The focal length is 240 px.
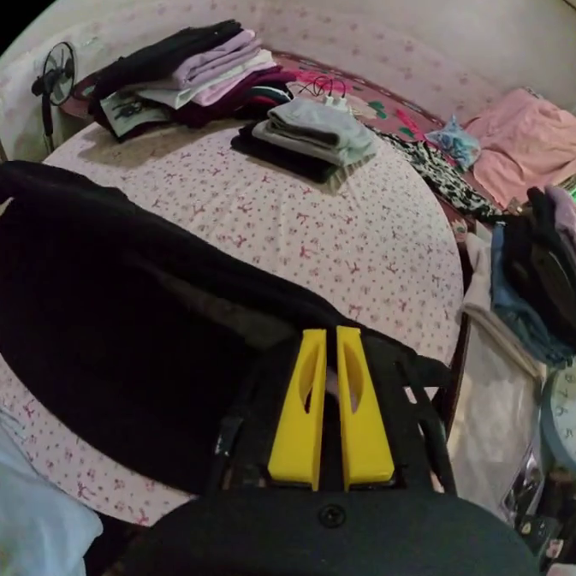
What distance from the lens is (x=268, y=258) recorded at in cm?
40.9

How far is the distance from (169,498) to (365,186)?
2.396 ft

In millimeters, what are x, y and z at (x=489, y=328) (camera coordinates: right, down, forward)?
(416, 68, 379)

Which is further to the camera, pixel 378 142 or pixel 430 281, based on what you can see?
pixel 378 142

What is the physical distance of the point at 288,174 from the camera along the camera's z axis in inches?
21.16

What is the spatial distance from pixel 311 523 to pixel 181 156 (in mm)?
667

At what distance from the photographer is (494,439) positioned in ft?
0.898

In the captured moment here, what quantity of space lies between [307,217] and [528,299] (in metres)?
0.479

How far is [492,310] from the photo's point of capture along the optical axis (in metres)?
0.355

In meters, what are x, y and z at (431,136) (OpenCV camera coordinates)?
(0.828, -0.990, 1.176)

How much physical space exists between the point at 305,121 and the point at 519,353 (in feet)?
2.354

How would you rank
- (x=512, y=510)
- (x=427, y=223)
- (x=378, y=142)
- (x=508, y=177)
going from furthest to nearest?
(x=508, y=177)
(x=378, y=142)
(x=427, y=223)
(x=512, y=510)

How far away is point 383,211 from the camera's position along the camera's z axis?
1.762 ft

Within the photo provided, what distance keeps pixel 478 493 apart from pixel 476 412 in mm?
158

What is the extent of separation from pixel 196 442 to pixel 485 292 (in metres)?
0.567

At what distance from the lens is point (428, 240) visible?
52.4 centimetres

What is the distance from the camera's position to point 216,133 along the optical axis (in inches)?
23.26

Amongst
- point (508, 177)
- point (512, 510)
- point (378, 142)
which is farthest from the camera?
point (508, 177)

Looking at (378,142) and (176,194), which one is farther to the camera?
(378,142)

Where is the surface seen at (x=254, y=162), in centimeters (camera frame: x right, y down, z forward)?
(-8.6, -29.9, 54.1)

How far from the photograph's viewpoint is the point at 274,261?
409 millimetres

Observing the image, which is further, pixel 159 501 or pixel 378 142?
pixel 378 142

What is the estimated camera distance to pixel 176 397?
267 millimetres
